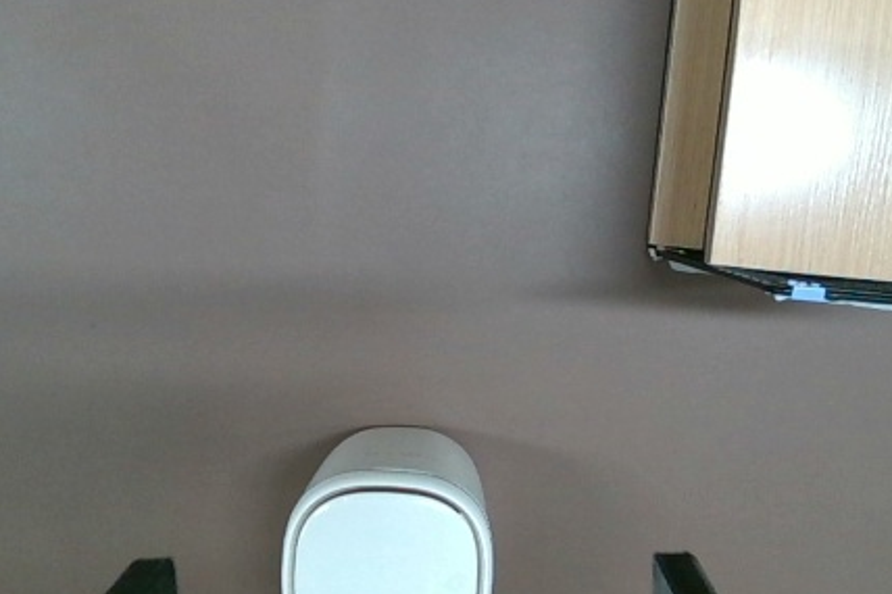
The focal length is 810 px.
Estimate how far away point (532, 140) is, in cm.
61.4
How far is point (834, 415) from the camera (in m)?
0.640
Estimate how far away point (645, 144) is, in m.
0.616
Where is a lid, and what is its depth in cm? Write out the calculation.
Location: (384, 574)
Edges: (286, 581), (488, 581)
Size in the image = 488 - 286 = 202 px
True size ~ 12.7 cm
Distance from the camera = focal length * true size / size in the image = 810 * 12.7 / 202 = 50.9 cm
